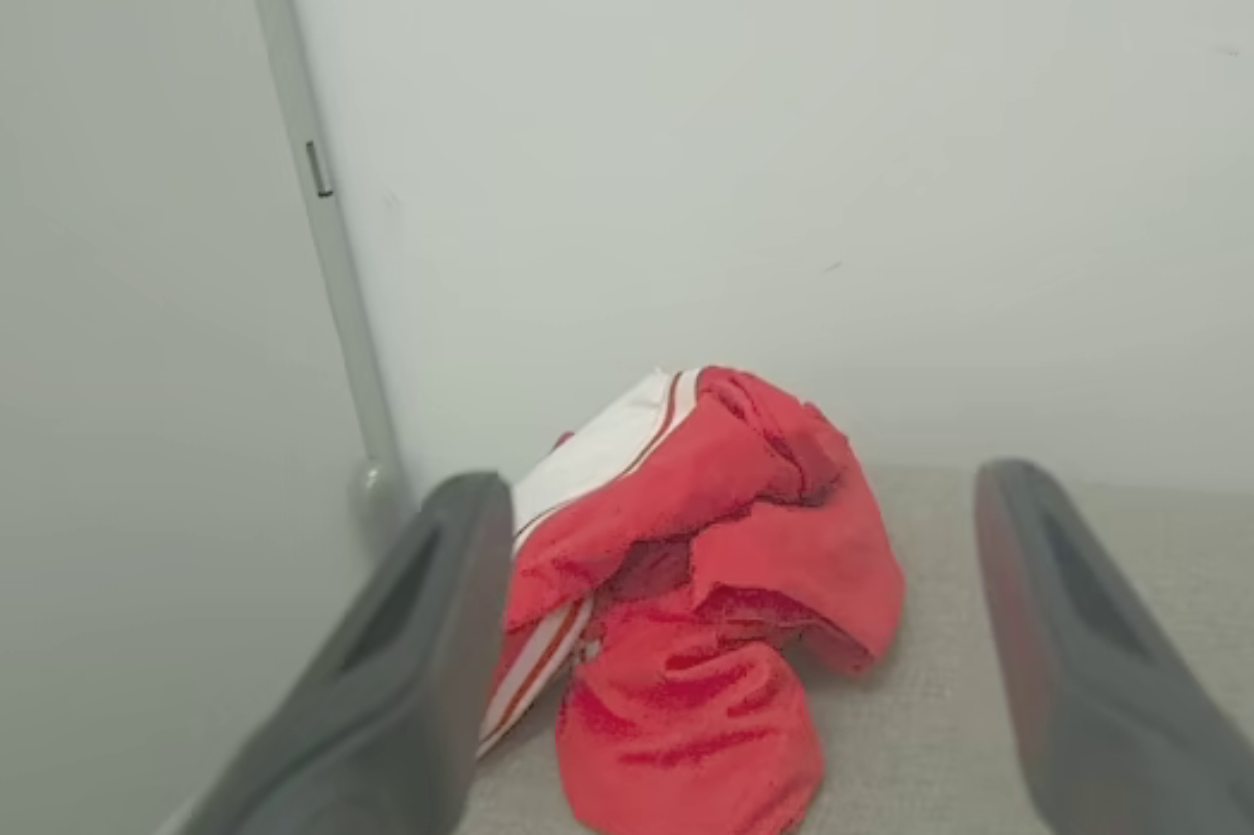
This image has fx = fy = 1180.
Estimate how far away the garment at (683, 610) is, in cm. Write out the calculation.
Real span ≈ 14.7 cm
Edge pixels: (579, 820), (791, 396)
Span in the image = √((791 − 579)² + (820 − 396)²) = 474 px
Depth = focal length × real span ÷ span in the image = 1180 × 14.7 ÷ 474 = 36.6 cm
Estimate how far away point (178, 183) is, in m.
0.638
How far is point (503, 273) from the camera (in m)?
0.755
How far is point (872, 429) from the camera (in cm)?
72.7
